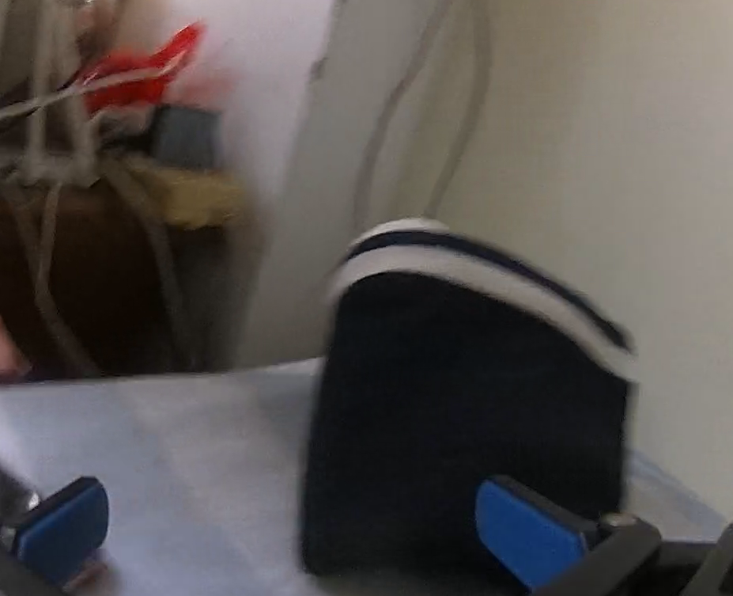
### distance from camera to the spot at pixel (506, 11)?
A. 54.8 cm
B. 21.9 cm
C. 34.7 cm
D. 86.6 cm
A

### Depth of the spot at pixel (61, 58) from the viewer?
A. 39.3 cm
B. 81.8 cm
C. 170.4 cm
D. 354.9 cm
A

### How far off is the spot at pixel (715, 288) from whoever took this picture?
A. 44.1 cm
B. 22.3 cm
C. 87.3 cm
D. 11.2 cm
A

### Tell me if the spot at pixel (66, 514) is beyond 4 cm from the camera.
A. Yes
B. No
A

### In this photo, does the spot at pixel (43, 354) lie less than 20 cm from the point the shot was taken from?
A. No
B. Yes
A

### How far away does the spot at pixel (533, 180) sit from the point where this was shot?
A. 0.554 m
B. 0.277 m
A

